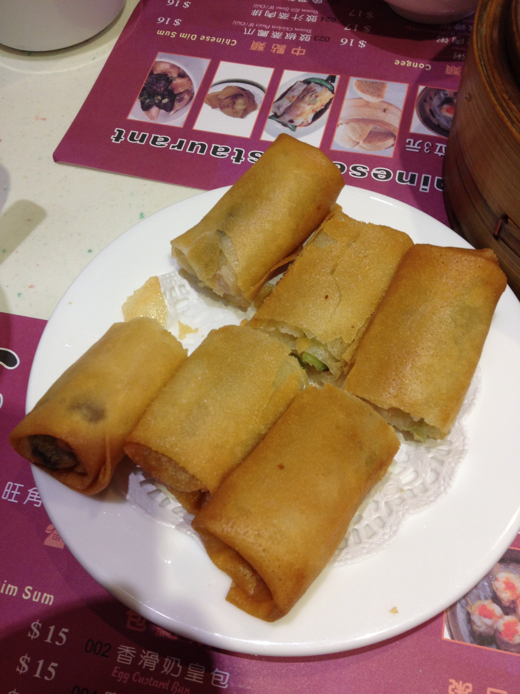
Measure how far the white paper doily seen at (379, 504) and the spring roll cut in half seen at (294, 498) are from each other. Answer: 1.3 inches.
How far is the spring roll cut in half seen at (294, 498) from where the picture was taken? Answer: 8.2 inches.
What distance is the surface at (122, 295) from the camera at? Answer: 10.3 inches.
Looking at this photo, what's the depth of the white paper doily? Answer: 8.8 inches.
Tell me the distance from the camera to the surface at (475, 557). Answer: 8.3 inches.
